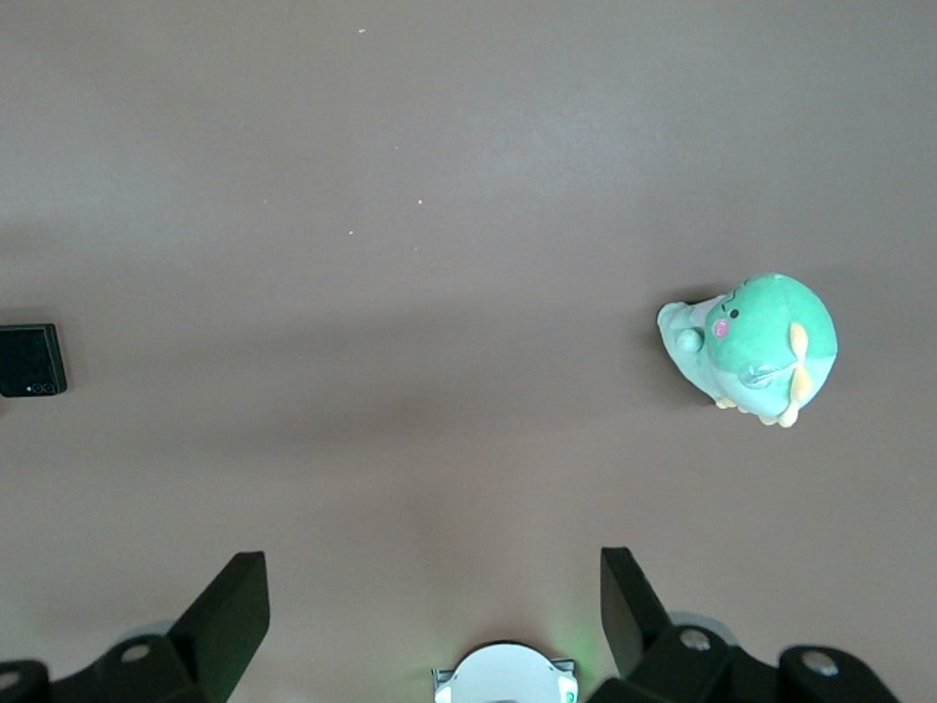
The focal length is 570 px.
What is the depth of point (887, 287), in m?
0.621
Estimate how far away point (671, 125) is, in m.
0.589
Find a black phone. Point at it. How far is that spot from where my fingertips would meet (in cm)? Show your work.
Where the fingertips would meet: pixel (434, 560), depth ≈ 16.4 cm
Black phone: pixel (31, 355), depth ≈ 64.1 cm
Forward = object depth - fingertip depth = 64.1 - 16.4 = 47.7 cm
Right of the fingertips ≈ -49.3 cm
Down from the fingertips ≈ -5.8 cm
Total distance = sqrt(forward^2 + right^2 + down^2) = sqrt(47.7^2 + (-49.3)^2 + (-5.8)^2) = 68.8 cm
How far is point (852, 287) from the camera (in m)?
0.622
